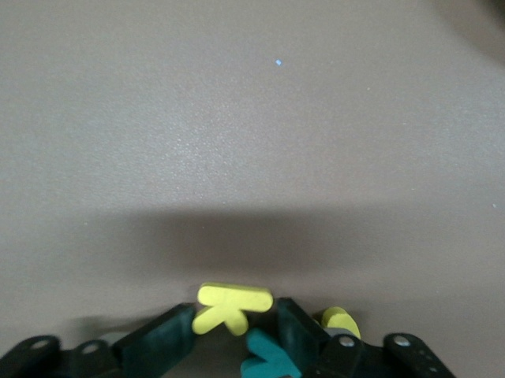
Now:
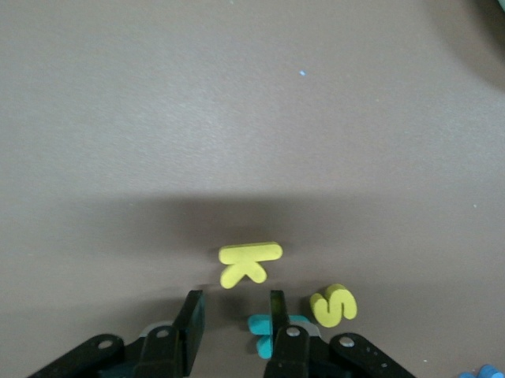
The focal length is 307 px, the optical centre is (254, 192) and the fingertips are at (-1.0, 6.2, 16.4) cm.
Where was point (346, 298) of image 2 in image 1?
[347, 324]
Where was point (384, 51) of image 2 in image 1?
[373, 33]
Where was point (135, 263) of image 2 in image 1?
[92, 293]
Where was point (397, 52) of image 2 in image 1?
[388, 33]
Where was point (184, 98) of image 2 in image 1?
[142, 98]
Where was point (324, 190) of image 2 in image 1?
[313, 196]
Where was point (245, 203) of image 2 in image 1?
[219, 217]
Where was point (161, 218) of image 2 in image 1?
[121, 238]
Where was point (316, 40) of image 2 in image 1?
[292, 24]
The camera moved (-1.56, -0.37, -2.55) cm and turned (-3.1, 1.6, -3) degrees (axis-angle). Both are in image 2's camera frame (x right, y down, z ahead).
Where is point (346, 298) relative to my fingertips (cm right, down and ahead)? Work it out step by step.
Match in image 1: (347, 324)
Lens distortion: small
Without the rotation = (347, 324) rotated by (3.1, -1.6, 3) degrees = (329, 308)
Disparity in x = 329 − 346 = -17 px
Pixels from centre = 329 − 254 = 75 px
Depth = (focal length × move right − pixels from centre × move ahead) ÷ disparity = (307 × (-1.56) − 75 × (-2.55)) ÷ (-17) = (-478.92 − (-191.25)) ÷ (-17) = -287.67 ÷ (-17) = 16.9 cm
Right of the camera = (x − centre x) × depth ÷ focal length = (346 − 254) × 16.9 ÷ 307 = 5.1 cm
Down from the camera = (y − centre y) × depth ÷ focal length = (298 − 192) × 16.9 ÷ 307 = 5.8 cm
Offset = (right, down, depth) − fingertips = (5.1, 5.8, 16.9) − (-1.0, 6.2, 16.4) = (6.1, -0.4, 0.5) cm
Between the fingers? no
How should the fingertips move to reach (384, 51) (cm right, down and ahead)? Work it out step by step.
Match in image 1: (373, 33)
Lens distortion: small
Without the rotation = (373, 33) rotated by (3.1, -1.6, 3) degrees = (375, 20)
Disparity in y = 20 − 51 = -31 px
Pixels from centre = 20 − 192 = -172 px
Depth = (focal length × move down − pixels from centre × move ahead) ÷ disparity = (307 × (-0.37) − (-172) × (-2.55)) ÷ (-31) = (-113.59 − 438.6) ÷ (-31) = -552.19 ÷ (-31) = 17.8 cm
Right of the camera = (x − centre x) × depth ÷ focal length = (384 − 254) × 17.8 ÷ 307 = 7.5 cm
Down from the camera = (y − centre y) × depth ÷ focal length = (51 − 192) × 17.8 ÷ 307 = -8.2 cm
Offset = (right, down, depth) − fingertips = (7.5, -8.2, 17.8) − (-1.0, 6.2, 16.4) = (8.5, -14.4, 1.4) cm
Between the fingers? no
